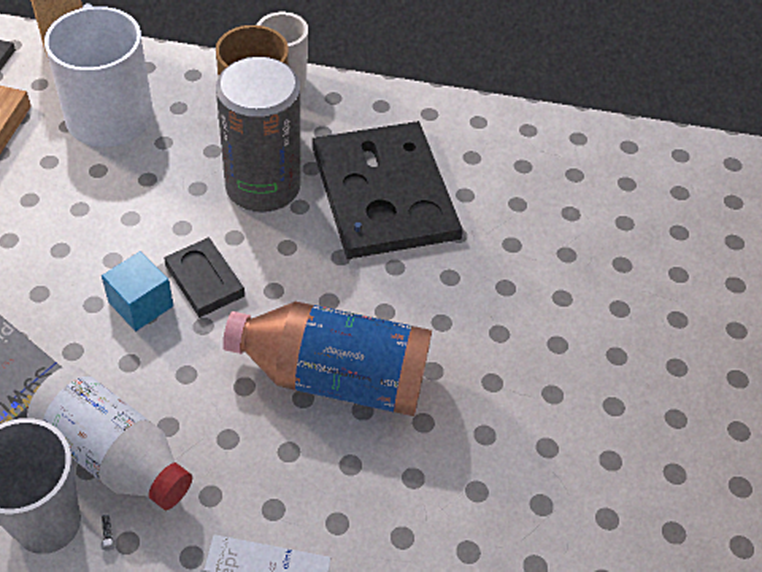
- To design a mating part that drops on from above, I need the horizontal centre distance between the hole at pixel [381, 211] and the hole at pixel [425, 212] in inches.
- 1.5 inches.
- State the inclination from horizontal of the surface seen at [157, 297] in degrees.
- 89°.
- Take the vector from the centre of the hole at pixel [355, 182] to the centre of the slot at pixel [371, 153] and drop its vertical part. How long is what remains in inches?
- 1.5 inches.
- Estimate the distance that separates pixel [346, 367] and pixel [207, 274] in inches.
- 6.5 inches.
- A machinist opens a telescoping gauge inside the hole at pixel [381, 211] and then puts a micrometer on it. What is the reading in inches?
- 1.0 inches.
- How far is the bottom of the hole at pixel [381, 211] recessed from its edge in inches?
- 0.3 inches.
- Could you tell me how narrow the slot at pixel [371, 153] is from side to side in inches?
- 0.5 inches.
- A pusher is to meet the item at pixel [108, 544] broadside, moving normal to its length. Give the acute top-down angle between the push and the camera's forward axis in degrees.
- 75°.
